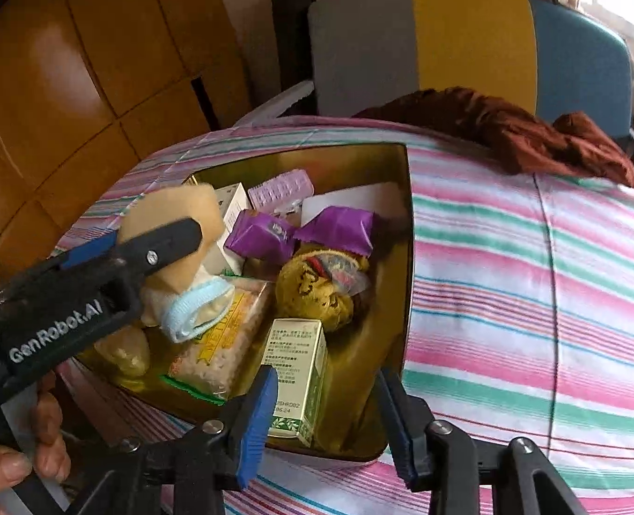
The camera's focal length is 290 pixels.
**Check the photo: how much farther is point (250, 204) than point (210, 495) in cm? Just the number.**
25.8

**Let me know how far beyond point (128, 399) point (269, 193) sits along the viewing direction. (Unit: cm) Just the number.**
10.3

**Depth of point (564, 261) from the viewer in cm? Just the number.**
19.2

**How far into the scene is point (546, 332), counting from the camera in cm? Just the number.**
15.5

